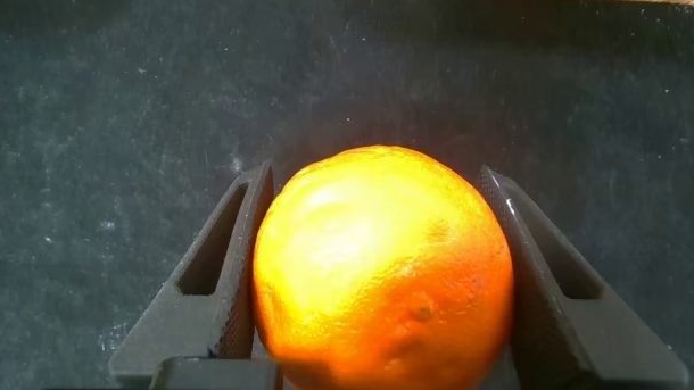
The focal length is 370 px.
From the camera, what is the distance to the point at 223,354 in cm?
7.3

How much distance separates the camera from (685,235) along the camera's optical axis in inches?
5.70

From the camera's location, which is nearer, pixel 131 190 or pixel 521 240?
pixel 521 240

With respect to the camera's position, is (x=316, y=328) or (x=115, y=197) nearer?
(x=316, y=328)

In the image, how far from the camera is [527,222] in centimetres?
10.1

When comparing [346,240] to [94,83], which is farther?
[94,83]

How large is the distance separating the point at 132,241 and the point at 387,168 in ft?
0.334

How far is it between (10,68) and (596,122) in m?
0.216

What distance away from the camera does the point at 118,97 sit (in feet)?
0.433

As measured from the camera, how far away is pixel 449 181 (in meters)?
0.089

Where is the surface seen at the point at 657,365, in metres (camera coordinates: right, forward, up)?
(0.057, 0.067, -0.031)

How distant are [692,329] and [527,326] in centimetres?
11.6

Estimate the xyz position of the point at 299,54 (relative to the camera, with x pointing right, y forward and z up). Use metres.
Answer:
(-0.017, 0.135, 0.051)

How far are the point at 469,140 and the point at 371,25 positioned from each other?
5.6 cm

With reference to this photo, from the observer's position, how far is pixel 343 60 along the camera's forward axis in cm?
13.5

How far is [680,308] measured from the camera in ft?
0.479

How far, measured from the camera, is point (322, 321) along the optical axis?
0.075m

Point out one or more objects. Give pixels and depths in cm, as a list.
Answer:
- orange (382, 268): 7.4 cm
